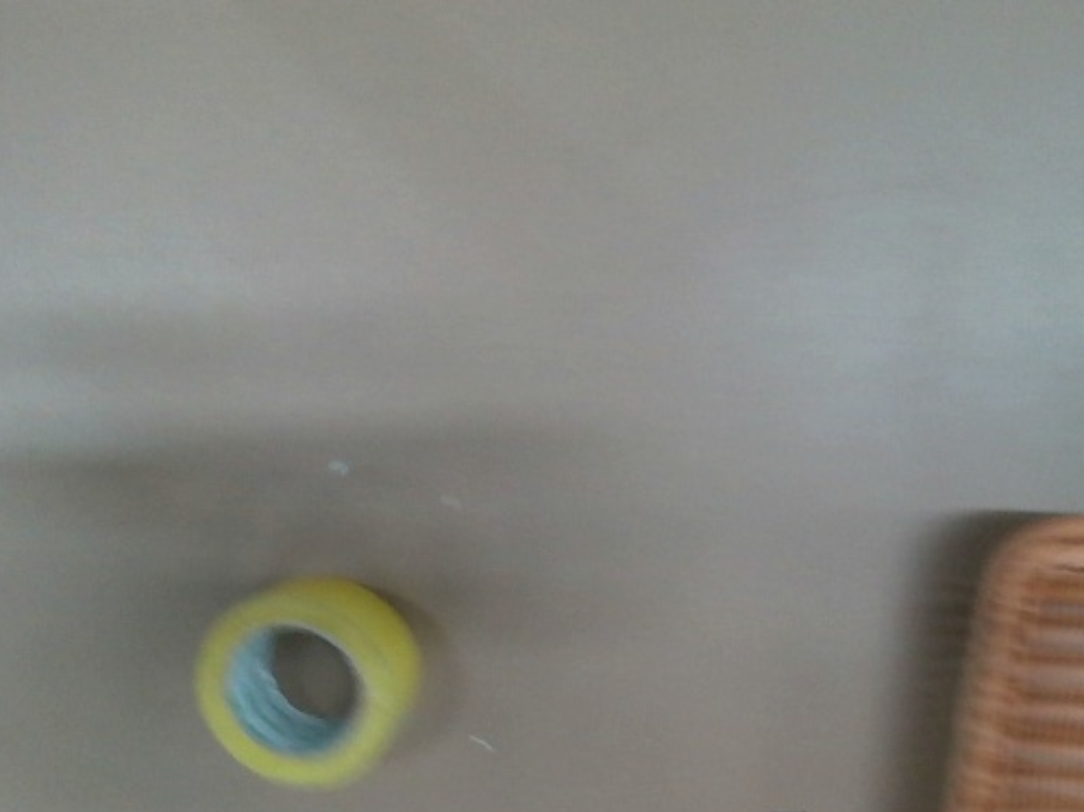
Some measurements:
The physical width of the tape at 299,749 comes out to 11.4 centimeters.
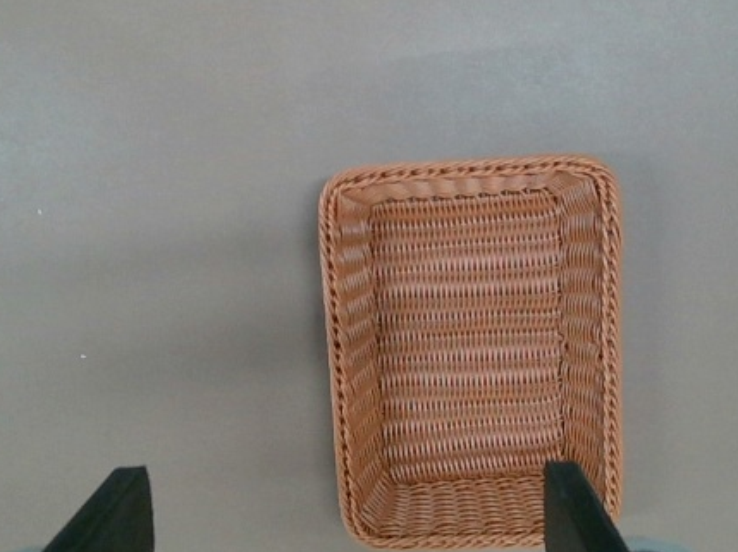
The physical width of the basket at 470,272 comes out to 24.3 centimeters.
